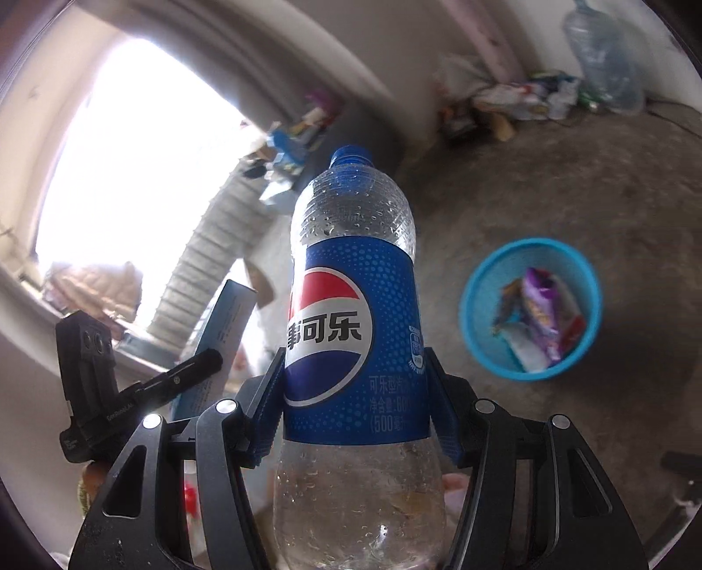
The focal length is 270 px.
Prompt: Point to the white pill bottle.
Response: This image doesn't seem to have a white pill bottle in it.

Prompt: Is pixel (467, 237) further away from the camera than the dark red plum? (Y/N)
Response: This photo doesn't show any dark red plum.

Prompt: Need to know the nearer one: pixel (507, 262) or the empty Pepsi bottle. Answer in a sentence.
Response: Of pixel (507, 262) and the empty Pepsi bottle, the camera is closer to the empty Pepsi bottle.

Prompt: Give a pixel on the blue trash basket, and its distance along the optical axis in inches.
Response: (483, 272), 18 in

